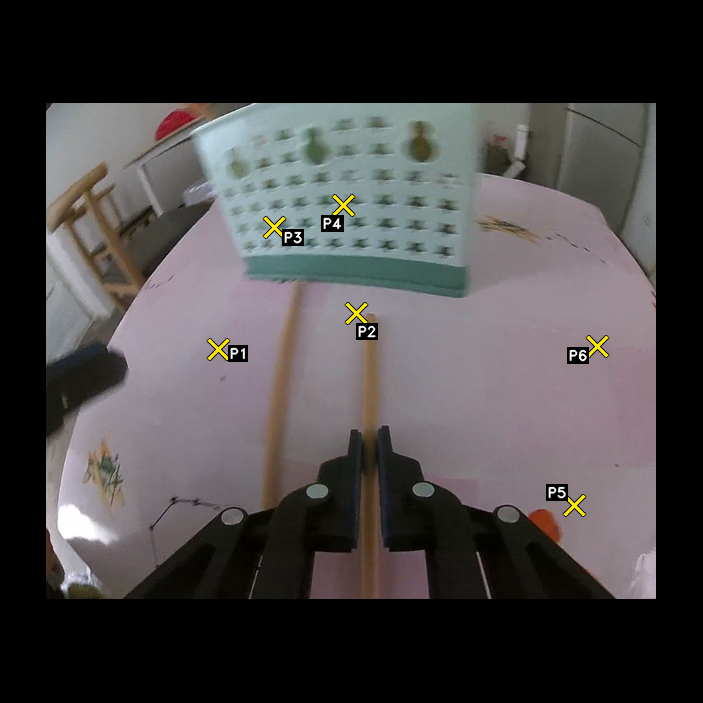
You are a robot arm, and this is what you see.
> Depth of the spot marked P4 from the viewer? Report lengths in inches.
6.3 inches.
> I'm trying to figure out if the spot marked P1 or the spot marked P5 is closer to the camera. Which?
The spot marked P5.
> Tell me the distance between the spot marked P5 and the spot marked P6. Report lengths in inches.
4.7 inches.
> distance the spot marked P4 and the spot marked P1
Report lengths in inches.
5.2 inches.
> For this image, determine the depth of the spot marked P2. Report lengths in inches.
7.4 inches.
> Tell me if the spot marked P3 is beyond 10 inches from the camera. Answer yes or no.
No.
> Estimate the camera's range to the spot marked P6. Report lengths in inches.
5.6 inches.
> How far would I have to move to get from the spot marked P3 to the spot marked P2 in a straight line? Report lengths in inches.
3.6 inches.
